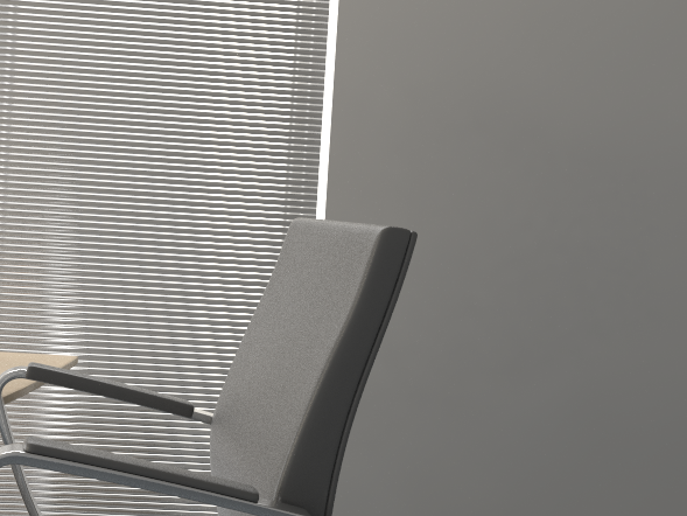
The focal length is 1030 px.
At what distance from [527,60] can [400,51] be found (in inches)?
14.5

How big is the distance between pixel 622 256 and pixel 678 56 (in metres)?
0.60

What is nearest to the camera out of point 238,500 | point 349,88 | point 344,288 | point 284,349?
point 238,500

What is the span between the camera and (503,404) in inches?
118

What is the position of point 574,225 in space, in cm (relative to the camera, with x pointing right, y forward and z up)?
(67, 298, 9)

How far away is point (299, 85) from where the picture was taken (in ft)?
9.82

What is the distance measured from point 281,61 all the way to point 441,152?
1.75 ft

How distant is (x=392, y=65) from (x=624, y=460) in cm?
133

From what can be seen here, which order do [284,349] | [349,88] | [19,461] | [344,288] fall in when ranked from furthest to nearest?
1. [349,88]
2. [284,349]
3. [344,288]
4. [19,461]

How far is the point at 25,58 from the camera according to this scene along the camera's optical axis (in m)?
2.95

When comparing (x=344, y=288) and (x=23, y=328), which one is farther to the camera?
(x=23, y=328)

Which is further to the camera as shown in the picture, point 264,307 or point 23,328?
point 23,328

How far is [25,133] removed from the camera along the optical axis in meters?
2.96

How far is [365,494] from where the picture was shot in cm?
299

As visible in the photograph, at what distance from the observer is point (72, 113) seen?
9.72ft

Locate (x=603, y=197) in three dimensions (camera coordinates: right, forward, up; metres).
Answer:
(0.75, 2.98, 0.17)

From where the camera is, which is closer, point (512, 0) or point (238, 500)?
point (238, 500)

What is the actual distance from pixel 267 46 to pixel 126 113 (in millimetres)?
451

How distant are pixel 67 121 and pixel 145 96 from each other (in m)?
0.23

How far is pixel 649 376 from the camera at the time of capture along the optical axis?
9.89 feet

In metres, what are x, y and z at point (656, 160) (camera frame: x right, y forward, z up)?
(0.91, 2.98, 0.28)

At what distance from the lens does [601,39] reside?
117 inches

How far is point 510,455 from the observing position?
300cm
